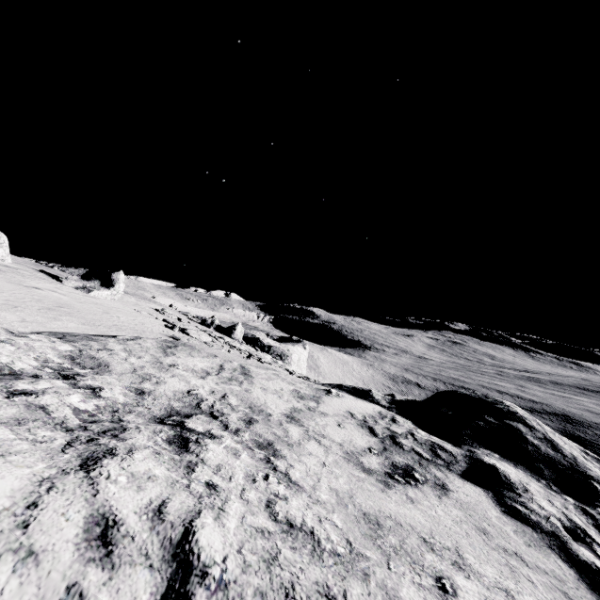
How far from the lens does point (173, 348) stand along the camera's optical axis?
35.2 ft

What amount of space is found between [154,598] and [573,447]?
1390 cm

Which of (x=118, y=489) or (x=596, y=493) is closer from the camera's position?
(x=118, y=489)

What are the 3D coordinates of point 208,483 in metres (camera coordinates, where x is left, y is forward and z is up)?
(1.25, 4.10, -2.52)

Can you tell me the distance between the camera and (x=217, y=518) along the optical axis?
3559 millimetres

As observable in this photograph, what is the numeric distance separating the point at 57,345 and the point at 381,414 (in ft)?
31.3

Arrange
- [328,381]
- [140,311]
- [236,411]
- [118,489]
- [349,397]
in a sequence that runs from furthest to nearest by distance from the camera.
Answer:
[328,381] → [140,311] → [349,397] → [236,411] → [118,489]

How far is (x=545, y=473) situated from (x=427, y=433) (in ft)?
10.7

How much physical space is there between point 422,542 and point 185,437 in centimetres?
419

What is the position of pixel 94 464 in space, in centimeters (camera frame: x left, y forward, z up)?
(237, 346, -192)

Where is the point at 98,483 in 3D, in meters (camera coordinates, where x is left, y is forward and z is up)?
(2.15, 3.19, -1.97)

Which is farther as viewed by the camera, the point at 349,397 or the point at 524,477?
the point at 349,397

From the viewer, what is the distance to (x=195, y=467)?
14.2ft

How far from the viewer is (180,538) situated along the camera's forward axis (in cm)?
312

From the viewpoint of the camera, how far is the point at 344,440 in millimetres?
7512

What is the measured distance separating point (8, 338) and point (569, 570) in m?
11.9

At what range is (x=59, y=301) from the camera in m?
14.2

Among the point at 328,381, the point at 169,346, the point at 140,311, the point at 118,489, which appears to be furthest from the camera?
the point at 328,381

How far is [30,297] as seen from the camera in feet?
42.0

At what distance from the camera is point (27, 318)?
391 inches

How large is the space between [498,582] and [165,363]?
852 centimetres

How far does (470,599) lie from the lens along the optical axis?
391 centimetres

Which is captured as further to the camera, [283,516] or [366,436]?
[366,436]
